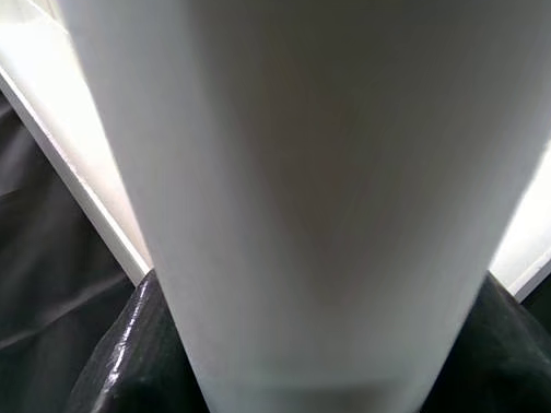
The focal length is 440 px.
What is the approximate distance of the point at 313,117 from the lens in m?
0.043

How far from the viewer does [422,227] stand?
0.166ft

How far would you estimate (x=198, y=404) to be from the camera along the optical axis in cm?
6.3

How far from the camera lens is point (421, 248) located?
0.052 meters

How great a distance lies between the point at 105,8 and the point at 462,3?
0.107 feet

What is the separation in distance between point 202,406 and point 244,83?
4.7 centimetres

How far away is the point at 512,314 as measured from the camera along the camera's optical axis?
6.3 centimetres

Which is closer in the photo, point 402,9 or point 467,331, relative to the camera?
point 402,9

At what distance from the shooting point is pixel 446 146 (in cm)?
4.5

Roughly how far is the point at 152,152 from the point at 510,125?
0.038m

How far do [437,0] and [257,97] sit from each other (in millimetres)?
17

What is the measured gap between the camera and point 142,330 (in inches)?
2.39

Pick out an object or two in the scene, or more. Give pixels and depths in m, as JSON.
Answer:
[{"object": "leg", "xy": [317, 173], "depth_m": 0.046}]

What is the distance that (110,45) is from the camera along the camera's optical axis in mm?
45

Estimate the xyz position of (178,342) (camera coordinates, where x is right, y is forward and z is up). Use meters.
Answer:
(-0.013, 0.060, -0.019)

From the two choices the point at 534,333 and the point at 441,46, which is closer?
the point at 441,46

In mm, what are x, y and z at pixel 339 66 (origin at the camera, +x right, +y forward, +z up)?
(6, 40, 13)

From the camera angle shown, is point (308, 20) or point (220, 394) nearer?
point (308, 20)
